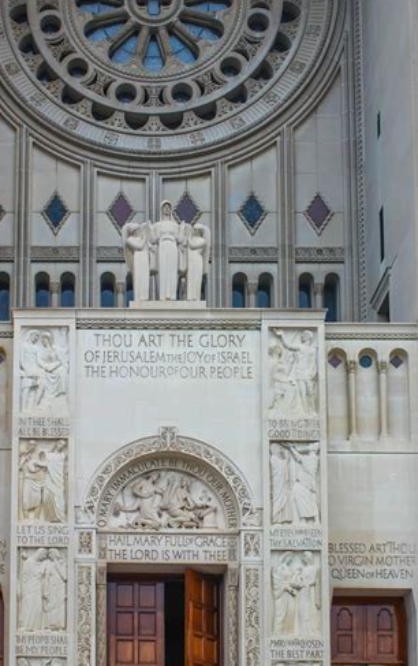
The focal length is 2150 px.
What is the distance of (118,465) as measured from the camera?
2905cm

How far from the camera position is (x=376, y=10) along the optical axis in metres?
34.0

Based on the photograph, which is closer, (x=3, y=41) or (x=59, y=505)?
(x=59, y=505)

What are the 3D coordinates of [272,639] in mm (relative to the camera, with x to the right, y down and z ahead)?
(834, 4017, 28339)

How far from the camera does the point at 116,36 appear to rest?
36.0 m

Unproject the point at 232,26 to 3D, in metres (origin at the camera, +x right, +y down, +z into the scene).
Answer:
(0.40, -5.15, 36.07)

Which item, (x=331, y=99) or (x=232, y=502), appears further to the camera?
(x=331, y=99)

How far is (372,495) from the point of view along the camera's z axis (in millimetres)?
29518

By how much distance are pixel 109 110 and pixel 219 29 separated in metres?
2.37

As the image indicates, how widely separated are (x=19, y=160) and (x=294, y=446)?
8697mm

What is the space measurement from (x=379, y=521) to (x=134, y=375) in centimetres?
389

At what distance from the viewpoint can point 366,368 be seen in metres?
30.1

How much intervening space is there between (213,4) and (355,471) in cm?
1033

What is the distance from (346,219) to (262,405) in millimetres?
6639

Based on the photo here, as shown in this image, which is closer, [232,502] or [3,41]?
[232,502]

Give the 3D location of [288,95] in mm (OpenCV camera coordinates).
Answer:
(1329, -3951, 35634)

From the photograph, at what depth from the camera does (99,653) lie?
28.5 metres

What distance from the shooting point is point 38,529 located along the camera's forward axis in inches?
1131

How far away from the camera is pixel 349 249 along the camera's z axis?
34.9 meters

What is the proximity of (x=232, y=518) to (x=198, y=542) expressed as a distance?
558 millimetres

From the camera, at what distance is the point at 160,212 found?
33.8 m
